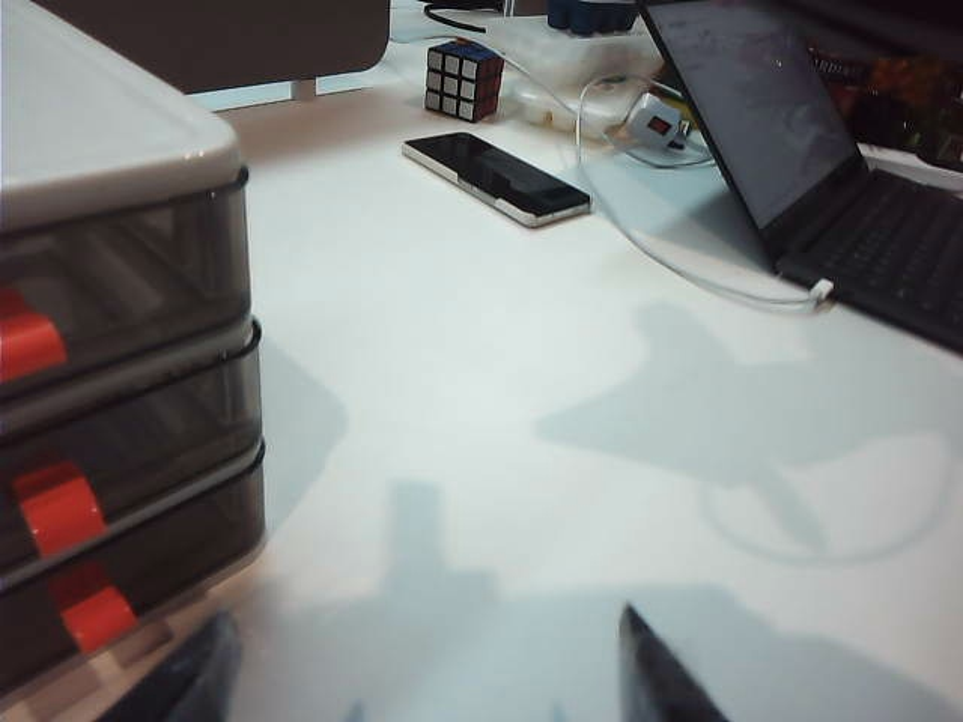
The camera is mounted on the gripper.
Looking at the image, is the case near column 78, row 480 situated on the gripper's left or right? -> Left
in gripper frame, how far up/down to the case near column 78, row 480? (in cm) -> 3.3 centimeters down
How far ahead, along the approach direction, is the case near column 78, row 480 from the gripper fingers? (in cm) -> 7.4 centimeters
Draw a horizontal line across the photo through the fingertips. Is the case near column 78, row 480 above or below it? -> Above
